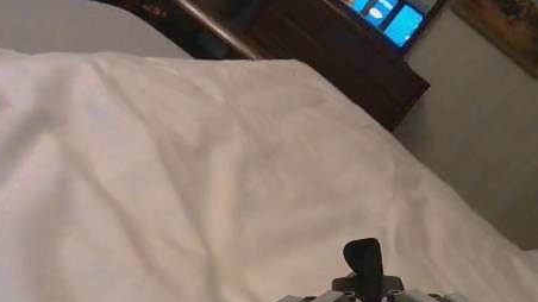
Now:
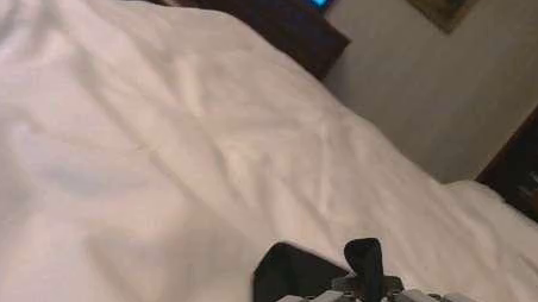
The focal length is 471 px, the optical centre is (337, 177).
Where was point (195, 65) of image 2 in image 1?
[242, 156]
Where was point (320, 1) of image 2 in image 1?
[401, 42]
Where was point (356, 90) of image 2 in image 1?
[433, 135]
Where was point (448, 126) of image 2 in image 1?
[532, 176]
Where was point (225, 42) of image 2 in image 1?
[292, 103]
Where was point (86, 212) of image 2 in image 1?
out of view
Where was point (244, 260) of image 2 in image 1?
out of view
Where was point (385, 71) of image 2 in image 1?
[465, 116]
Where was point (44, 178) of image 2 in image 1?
out of view
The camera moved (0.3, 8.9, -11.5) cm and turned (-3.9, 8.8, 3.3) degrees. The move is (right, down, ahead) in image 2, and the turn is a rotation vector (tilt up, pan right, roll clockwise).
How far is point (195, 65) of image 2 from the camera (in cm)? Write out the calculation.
Match in image 1: (242, 156)
Lens distortion: small
With the camera's turn undone = (242, 156) rotated by (3.9, -8.8, -3.3) degrees = (161, 130)
Shift in y = 130 - 65 = 65 px
Pixels from centre = 130 - 177 = -47 px
Depth = (focal length * move down - pixels from centre * move ahead) / shift = (471 * 8.9 - (-47) * (-11.5)) / 65 = (4191.9 - 540.5) / 65 = 3651.4 / 65 = 56.2 cm
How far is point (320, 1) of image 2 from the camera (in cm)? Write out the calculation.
Match in image 1: (401, 42)
Lens distortion: small
With the camera's turn undone = (401, 42) rotated by (3.9, -8.8, -3.3) degrees = (320, 6)
Shift in y = 6 - 1 = 5 px, too small to triangulate
Depth ~ 334.9 cm
